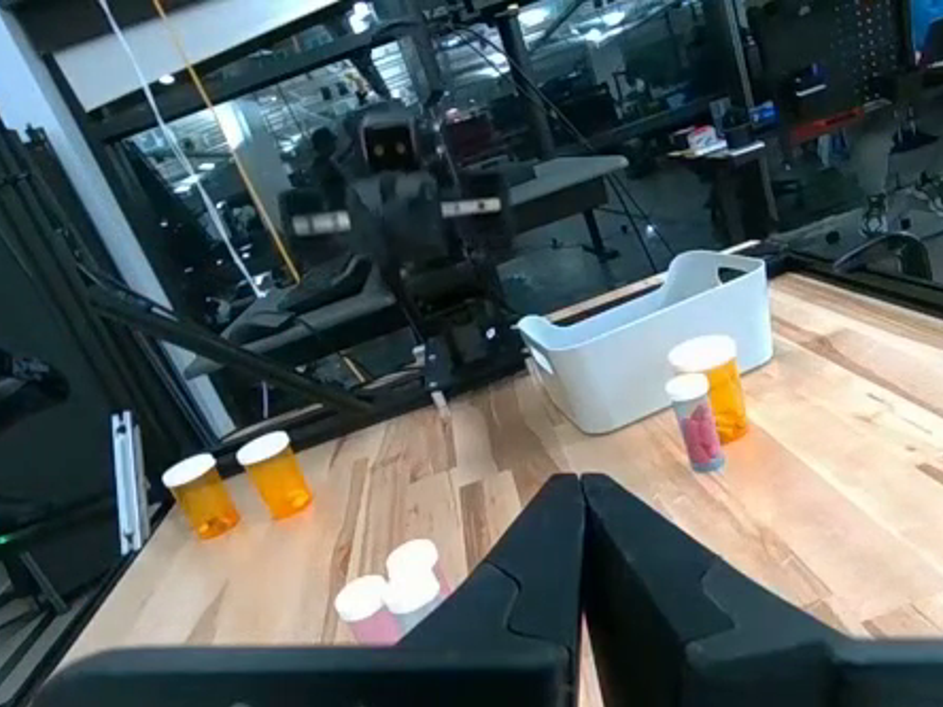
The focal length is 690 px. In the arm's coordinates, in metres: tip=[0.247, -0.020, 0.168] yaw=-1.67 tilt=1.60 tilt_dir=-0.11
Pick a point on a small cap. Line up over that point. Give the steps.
Small cap: pixel (708, 351)
Where the gripper would land: below the picture
Error right in the picture ~ 0.088 m
Error up in the picture ~ 0.365 m
Picture right, in the arm's axes = (cos(yaw), sin(yaw)) = (cos(-1.67), sin(-1.67)) = (-0.099, -0.995)
Picture up, in the arm's axes = (-sin(yaw), cos(yaw)) = (0.995, -0.099)
Move = error right * picture right + error up * picture up = 0.088 * (-0.099, -0.995) + 0.365 * (0.995, -0.099) = (0.354, -0.124) m
Target = tip + move = (0.247, -0.020) + (0.354, -0.124) = (0.601, -0.144) m
Length of the move = sqrt(0.354**2 + (-0.124)**2) = 0.375 m
Lined up before the move (within 0.02 m)? 0.375 >= 0.02, so no
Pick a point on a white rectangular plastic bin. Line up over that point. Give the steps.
White rectangular plastic bin: pixel (604, 370)
Where the gripper would land: below the picture
Error right in the picture ~ 0.016 m
Error up in the picture ~ 0.402 m
Picture right, in the arm's axes = (cos(yaw), sin(yaw)) = (cos(-1.67), sin(-1.67)) = (-0.099, -0.995)
Picture up, in the arm's axes = (-sin(yaw), cos(yaw)) = (0.995, -0.099)
Move = error right * picture right + error up * picture up = 0.016 * (-0.099, -0.995) + 0.402 * (0.995, -0.099) = (0.398, -0.056) m
Target = tip + move = (0.247, -0.020) + (0.398, -0.056) = (0.645, -0.076) m
Length of the move = sqrt(0.398**2 + (-0.056)**2) = 0.402 m
Lined up before the move (within 0.02 m)? 0.402 >= 0.02, so no
